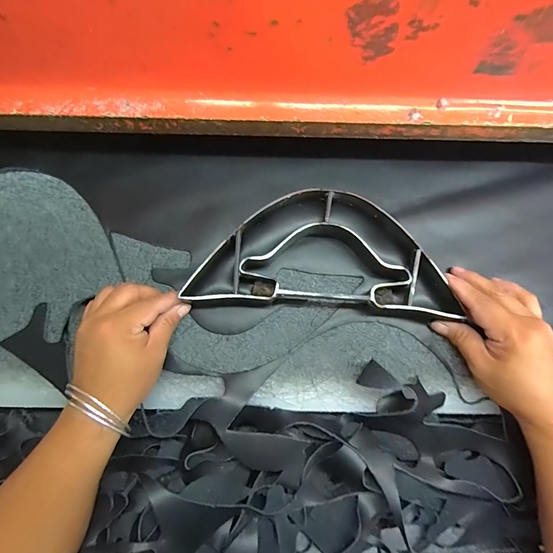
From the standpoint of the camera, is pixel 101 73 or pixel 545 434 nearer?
pixel 545 434

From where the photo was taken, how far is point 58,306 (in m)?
0.349

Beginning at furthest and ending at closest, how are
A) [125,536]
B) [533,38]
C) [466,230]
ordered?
[466,230], [125,536], [533,38]

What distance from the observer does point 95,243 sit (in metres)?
0.370

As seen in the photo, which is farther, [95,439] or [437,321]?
[437,321]

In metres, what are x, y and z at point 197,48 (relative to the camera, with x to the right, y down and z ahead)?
(-0.066, -0.189, 0.294)

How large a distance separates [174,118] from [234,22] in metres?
0.101

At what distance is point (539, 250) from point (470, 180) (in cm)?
10.6

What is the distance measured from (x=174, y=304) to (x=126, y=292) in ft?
0.144

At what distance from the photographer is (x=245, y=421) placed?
13.07 inches

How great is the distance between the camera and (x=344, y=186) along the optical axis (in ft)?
1.280

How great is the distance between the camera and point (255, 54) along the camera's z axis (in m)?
0.292

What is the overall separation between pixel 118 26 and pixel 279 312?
28.2 cm

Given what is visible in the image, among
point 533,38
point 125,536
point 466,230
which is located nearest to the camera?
point 533,38

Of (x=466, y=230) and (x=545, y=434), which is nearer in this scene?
(x=545, y=434)

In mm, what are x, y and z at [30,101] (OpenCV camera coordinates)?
(-228, -162, 328)

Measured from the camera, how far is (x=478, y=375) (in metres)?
0.317

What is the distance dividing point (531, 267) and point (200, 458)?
395mm

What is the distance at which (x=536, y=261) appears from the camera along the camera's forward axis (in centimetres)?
38.4

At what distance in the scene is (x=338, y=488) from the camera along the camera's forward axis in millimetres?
339

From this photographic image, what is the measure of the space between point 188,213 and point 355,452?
11.32 inches

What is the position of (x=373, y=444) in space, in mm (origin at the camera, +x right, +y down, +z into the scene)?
(92, 158, 332)

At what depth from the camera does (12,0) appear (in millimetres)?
255
